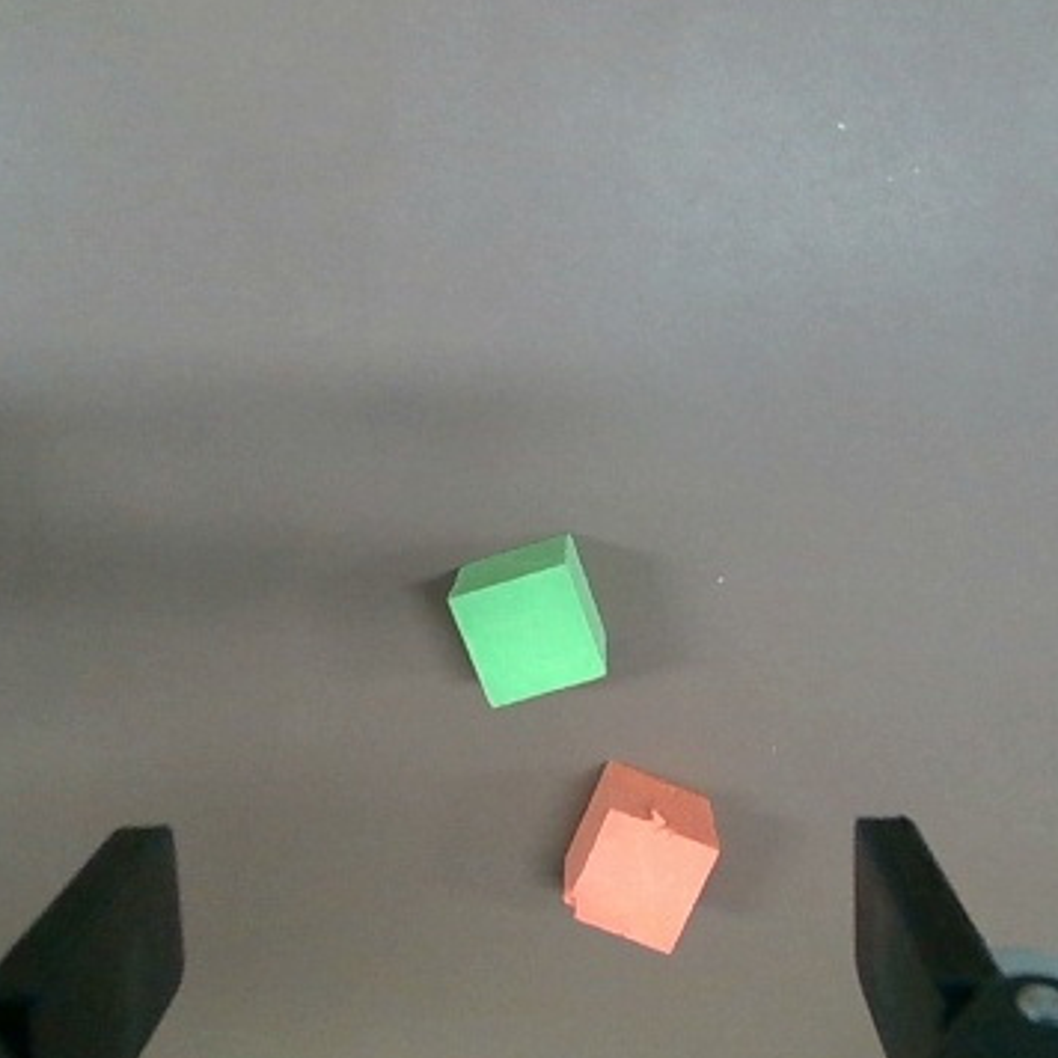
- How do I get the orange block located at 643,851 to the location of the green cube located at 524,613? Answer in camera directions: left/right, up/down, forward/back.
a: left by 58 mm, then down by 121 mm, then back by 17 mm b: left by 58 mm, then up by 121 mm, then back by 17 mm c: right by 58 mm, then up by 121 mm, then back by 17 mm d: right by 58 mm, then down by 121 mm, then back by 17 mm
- b
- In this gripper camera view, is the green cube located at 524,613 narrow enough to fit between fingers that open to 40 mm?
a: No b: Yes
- a
